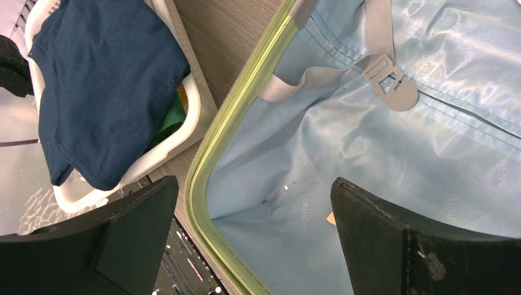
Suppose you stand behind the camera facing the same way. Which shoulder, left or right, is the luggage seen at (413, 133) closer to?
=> right
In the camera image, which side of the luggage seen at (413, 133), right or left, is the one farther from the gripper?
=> right
